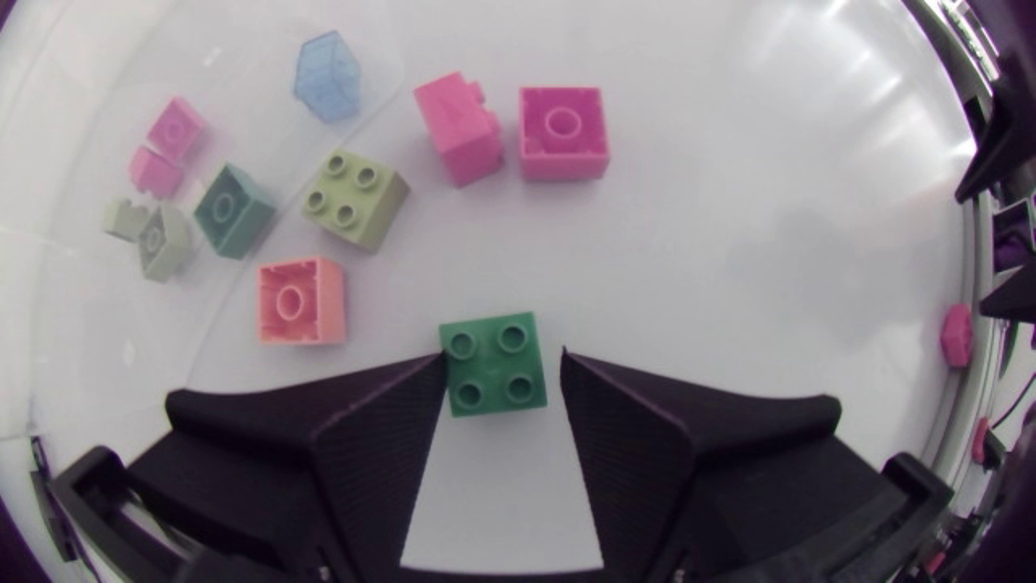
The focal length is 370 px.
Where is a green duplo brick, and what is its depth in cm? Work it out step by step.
Pixel: (496, 365)
Opposite edges: (486, 317), (499, 412)
Size in pixels = √((499 - 486)² + (412 - 317)²) = 96 px
Physical size ≈ 3.1 cm
Depth = focal length × physical size / size in pixels = 370 × 3.1 / 96 = 11.9 cm
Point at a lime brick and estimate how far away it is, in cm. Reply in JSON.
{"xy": [358, 198], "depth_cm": 12.8}
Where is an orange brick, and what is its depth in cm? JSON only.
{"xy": [300, 303], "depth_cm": 12.7}
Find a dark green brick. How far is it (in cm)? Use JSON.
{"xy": [235, 211], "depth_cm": 12.9}
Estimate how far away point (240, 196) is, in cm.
13.0
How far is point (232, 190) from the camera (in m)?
0.13
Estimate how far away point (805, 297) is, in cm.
12.5
